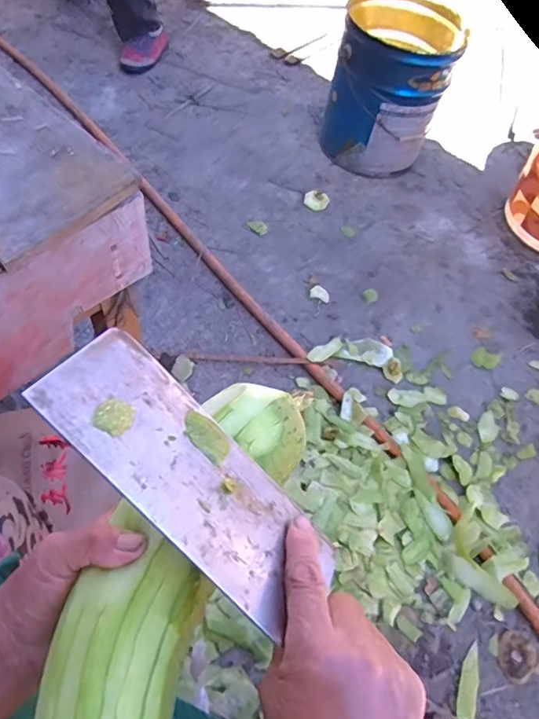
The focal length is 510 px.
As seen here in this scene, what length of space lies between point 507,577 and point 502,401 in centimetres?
35.0

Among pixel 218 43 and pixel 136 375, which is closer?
pixel 136 375

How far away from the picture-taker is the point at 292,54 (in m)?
1.713

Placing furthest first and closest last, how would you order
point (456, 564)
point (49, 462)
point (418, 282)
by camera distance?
point (418, 282)
point (456, 564)
point (49, 462)

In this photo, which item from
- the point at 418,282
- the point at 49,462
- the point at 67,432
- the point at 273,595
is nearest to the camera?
the point at 67,432

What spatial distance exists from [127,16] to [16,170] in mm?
1334

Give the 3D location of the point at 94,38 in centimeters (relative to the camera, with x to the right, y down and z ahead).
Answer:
(-56.4, -103.8, 164.0)

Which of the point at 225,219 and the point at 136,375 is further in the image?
the point at 225,219

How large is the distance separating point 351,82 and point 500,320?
658mm

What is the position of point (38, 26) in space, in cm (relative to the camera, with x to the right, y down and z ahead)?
(-75.1, -108.5, 165.4)

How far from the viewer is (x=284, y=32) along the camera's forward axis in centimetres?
174.0

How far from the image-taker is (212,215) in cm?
123.6

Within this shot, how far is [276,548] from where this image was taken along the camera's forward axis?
0.306 m

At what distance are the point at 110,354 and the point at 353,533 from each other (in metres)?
0.637

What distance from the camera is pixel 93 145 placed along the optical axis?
19.63 inches

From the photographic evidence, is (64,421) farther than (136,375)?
No

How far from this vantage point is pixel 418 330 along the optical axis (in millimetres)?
1095

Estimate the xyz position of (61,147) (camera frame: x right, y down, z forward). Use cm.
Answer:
(-20.3, -20.7, 49.6)

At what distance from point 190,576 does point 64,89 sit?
1564 mm

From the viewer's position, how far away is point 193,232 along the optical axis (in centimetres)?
117.8

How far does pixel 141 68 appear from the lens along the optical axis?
1568mm

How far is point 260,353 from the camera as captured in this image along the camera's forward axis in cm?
101.0

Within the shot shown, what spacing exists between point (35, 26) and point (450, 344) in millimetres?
1647
